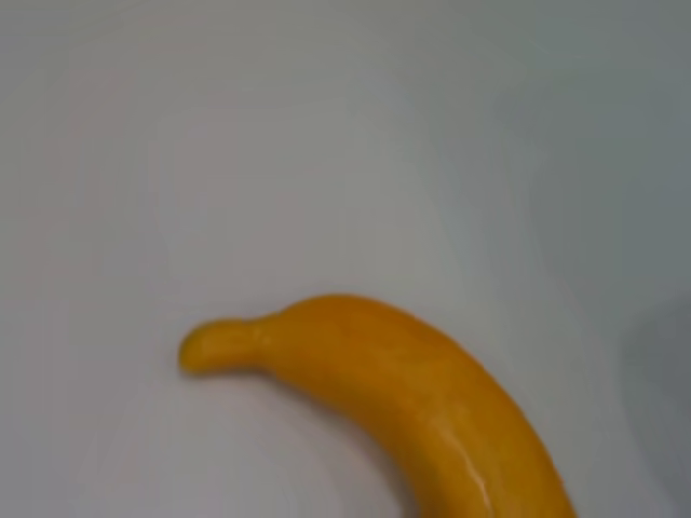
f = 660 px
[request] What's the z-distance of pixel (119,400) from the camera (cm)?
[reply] Approximately 21.1 cm.
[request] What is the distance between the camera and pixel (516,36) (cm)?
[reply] 38.0 cm from the camera.
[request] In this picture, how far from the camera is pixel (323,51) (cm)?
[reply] The camera is 34.7 cm from pixel (323,51).
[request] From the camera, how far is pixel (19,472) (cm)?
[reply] That's 19.4 cm.
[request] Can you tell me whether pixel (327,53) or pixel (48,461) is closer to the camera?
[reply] Pixel (48,461) is the nearer one.
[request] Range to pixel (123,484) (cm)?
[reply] I'd say 19.6 cm.
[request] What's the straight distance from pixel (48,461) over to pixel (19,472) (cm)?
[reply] Looks like 0.8 cm.
